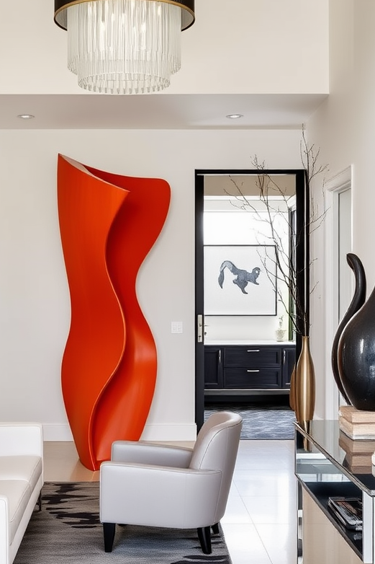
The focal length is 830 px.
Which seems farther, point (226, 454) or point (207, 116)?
point (207, 116)

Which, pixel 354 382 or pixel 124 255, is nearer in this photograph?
pixel 354 382

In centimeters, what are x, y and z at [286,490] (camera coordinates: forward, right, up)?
(557, 67, -140)

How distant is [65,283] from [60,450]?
144cm

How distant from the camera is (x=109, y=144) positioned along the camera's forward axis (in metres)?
7.28

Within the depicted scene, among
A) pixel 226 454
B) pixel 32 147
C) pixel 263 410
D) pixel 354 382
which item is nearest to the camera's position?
pixel 354 382

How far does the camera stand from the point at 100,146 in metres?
7.27

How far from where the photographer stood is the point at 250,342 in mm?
10431

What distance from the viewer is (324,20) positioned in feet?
19.7

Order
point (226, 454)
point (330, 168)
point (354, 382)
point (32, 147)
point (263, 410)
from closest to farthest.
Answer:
point (354, 382) → point (226, 454) → point (330, 168) → point (32, 147) → point (263, 410)

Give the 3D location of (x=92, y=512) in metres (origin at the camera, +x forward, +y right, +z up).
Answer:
(4.97, -0.58, -1.39)

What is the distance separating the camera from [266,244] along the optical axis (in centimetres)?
1044

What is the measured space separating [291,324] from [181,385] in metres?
3.31

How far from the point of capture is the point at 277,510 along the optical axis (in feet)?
16.5

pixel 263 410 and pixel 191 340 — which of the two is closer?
pixel 191 340

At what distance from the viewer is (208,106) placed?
637cm

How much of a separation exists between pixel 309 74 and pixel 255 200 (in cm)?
480

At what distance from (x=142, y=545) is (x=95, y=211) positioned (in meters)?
2.65

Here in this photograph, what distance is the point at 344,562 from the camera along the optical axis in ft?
13.4

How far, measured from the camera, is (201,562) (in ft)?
13.3

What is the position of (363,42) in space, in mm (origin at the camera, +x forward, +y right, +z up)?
(5036, 1036, 1402)

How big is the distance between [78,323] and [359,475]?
4186 mm

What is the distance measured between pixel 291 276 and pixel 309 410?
4.27ft
